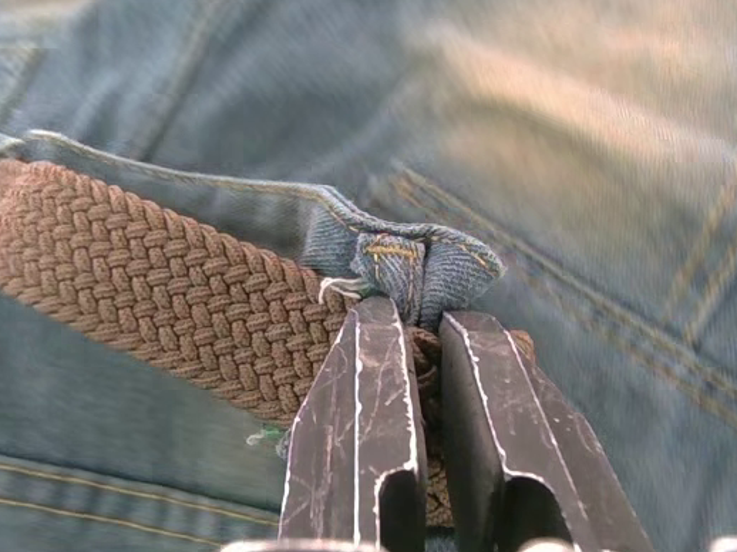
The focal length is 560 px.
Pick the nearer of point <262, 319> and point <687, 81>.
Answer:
point <262, 319>
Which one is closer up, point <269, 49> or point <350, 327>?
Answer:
point <350, 327>
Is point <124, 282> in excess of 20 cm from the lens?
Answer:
no
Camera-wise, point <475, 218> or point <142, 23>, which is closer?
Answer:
point <475, 218>
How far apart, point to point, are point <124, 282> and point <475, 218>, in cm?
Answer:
about 8.7 cm
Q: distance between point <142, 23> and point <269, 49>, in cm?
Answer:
about 5.8 cm
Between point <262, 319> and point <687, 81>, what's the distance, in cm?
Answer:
about 13.6 cm
